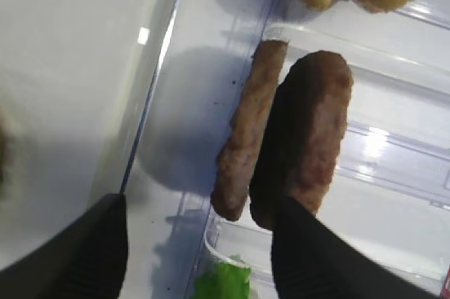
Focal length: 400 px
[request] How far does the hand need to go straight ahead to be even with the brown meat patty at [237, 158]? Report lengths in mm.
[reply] around 40 millimetres
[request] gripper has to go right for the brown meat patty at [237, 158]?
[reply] yep
